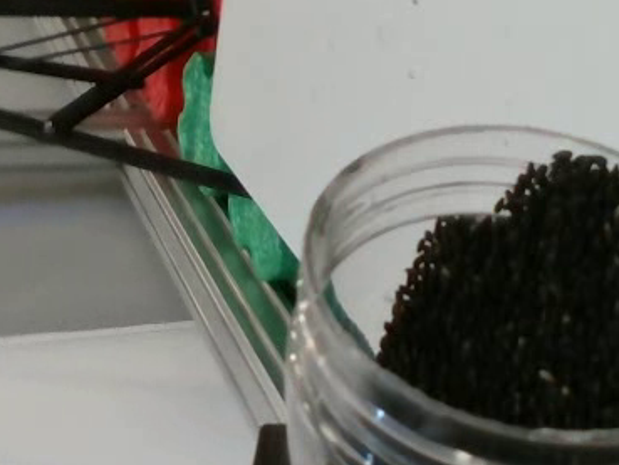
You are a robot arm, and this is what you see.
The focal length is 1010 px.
Q1. How far does the camera sit from pixel (180, 69)?
A1. 1015mm

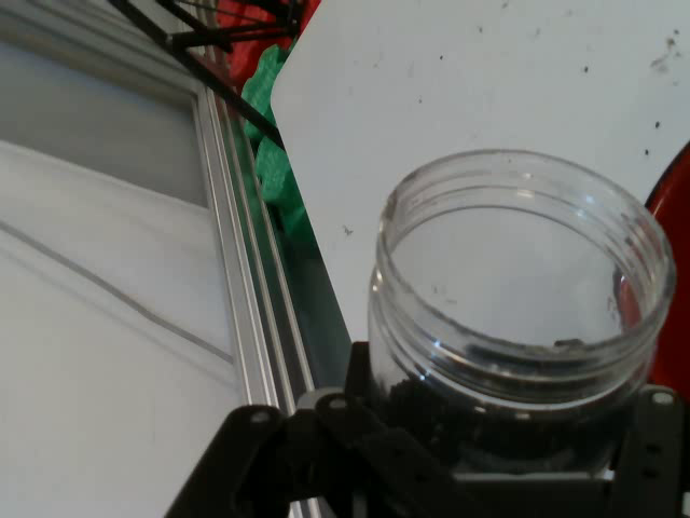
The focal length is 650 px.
Q2. How far does the camera sit from pixel (49, 226)?
A2. 709mm

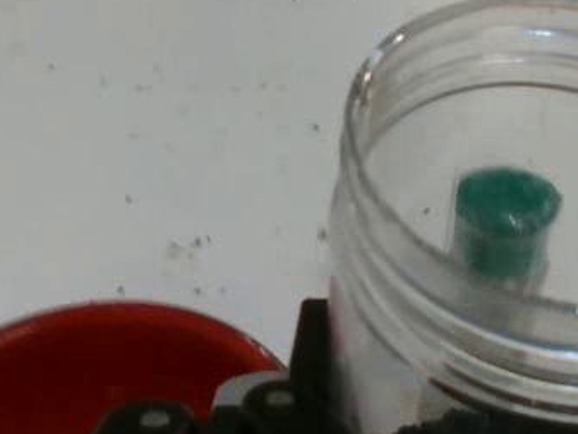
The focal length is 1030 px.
Q3. How far does the camera sit from pixel (222, 241)?
A3. 514mm

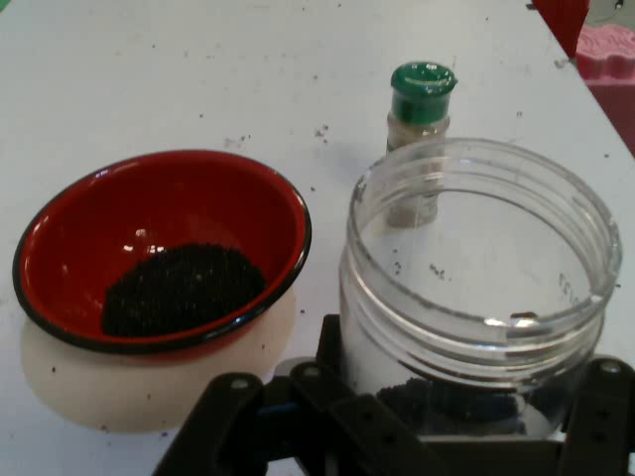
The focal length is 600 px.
Q4. How far does the camera sit from pixel (157, 51)?
A4. 605mm

